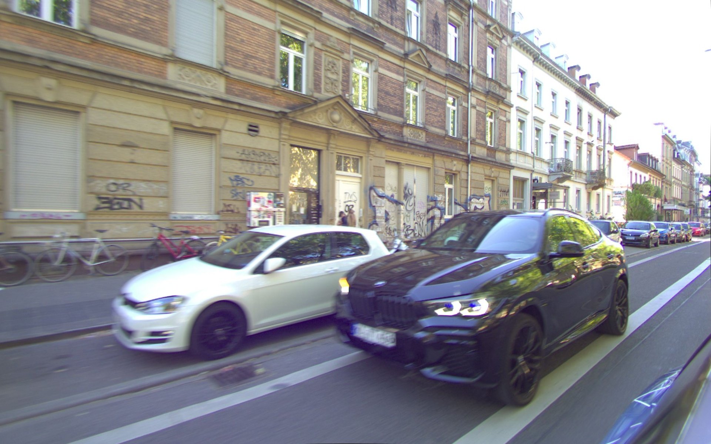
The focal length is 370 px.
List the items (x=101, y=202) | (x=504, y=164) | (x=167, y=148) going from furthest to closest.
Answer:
(x=504, y=164)
(x=167, y=148)
(x=101, y=202)

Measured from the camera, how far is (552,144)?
2712 centimetres

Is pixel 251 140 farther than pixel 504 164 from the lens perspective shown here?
No

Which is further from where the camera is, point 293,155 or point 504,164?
point 504,164

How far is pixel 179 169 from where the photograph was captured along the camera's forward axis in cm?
1013

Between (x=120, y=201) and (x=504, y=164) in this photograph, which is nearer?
(x=120, y=201)

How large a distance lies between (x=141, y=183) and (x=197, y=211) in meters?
1.66

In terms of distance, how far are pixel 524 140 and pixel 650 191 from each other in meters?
30.9

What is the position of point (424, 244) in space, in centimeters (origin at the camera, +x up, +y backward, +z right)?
(-34, -485, 97)

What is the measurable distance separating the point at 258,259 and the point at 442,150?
1444 centimetres

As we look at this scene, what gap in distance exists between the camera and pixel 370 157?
14586mm

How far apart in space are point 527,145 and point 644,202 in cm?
2809

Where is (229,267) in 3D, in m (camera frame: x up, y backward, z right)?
(-0.60, -4.60, -1.52)

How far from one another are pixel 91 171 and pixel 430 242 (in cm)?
808

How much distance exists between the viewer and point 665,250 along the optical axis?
18.5 meters

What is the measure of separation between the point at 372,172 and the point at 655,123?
2575 inches

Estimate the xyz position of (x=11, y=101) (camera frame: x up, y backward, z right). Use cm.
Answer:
(235, -774, -714)

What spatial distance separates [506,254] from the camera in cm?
348

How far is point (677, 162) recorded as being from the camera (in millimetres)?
64702

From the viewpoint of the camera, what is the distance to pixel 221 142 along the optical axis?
10626 millimetres

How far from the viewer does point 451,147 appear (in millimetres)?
18286

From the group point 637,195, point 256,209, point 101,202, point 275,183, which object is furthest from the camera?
point 637,195

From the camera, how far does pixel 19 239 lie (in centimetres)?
781
